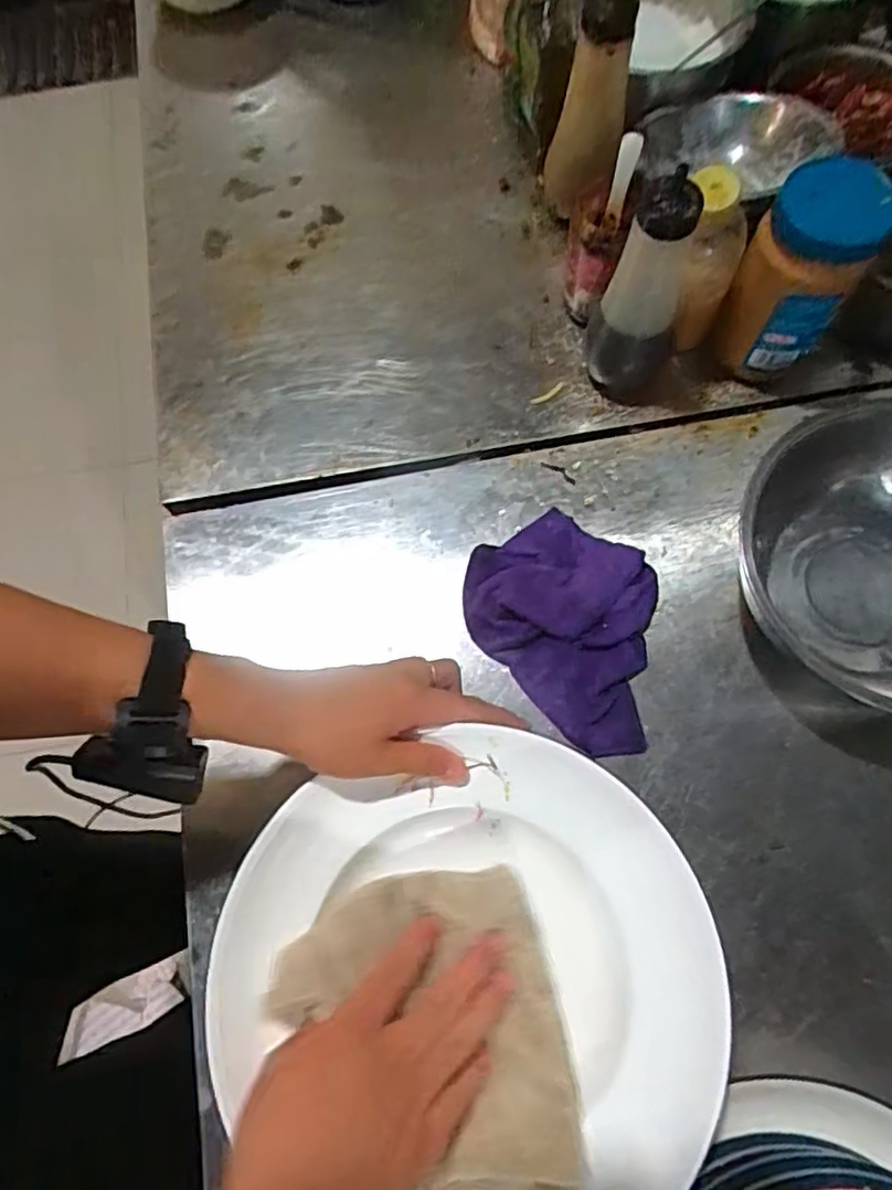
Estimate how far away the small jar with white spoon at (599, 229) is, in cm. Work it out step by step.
Edges: (623, 136), (583, 326)
Physical size across the line of sight ≈ 17.6 cm
Size in the image = √((623 - 583)² + (326 - 136)²) = 194 px
Focal length ≈ 700 px
Distance = focal length × physical size / size in the image = 700 × 17.6 / 194 = 63.5 cm
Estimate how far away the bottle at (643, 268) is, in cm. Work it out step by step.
Edges: (677, 166), (624, 400)
Physical size across the line of sight ≈ 19.8 cm
Size in the image = √((677 - 624)² + (400 - 166)²) = 240 px
Distance = focal length × physical size / size in the image = 700 × 19.8 / 240 = 57.8 cm
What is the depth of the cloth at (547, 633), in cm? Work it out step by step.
Edges: (570, 517), (570, 744)
Physical size across the line of sight ≈ 19.0 cm
Size in the image = 744 - 517 = 227 px
Distance = focal length × physical size / size in the image = 700 × 19.0 / 227 = 58.6 cm
